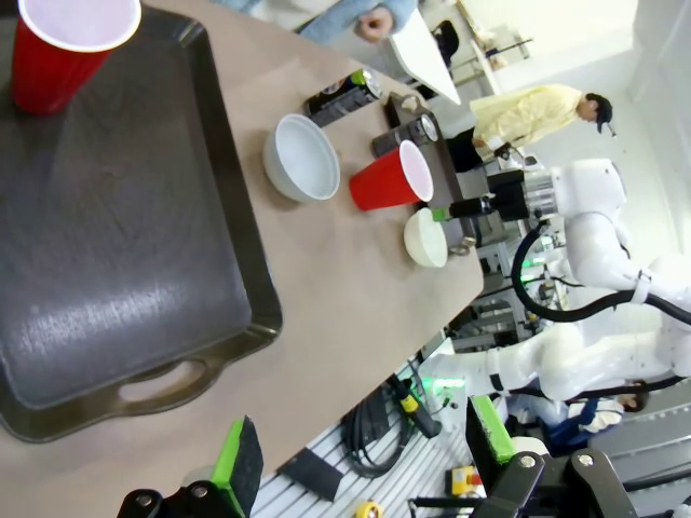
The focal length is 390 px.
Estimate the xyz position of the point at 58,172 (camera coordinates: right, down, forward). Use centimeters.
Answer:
(-22.2, -7.6, 25.1)

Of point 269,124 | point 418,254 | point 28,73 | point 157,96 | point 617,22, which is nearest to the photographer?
point 28,73

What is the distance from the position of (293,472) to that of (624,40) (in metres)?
4.839

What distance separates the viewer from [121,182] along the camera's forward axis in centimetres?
30.1

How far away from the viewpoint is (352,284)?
0.543m

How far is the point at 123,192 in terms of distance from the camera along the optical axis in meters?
0.301

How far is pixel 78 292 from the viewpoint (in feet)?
0.833

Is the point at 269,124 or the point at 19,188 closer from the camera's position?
the point at 19,188

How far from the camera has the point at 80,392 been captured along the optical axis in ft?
0.785

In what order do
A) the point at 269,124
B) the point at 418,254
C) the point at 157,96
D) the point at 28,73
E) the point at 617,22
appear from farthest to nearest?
the point at 617,22, the point at 418,254, the point at 269,124, the point at 157,96, the point at 28,73

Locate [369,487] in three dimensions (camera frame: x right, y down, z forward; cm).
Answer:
(6.2, 41.6, 66.0)

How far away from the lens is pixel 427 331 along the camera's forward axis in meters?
0.679

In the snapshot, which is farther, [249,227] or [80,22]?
[249,227]

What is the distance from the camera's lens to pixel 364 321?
54.4cm

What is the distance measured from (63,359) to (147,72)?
0.942 ft

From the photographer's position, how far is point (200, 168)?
1.246 feet

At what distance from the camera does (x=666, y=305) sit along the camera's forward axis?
0.432m

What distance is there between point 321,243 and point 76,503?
0.407 m

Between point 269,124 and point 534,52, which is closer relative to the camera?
point 269,124

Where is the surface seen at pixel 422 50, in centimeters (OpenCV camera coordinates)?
(28.8, -72.9, 115.4)

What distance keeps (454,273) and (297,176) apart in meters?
0.508

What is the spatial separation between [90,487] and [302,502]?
0.433 meters

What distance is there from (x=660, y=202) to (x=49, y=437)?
514.9cm
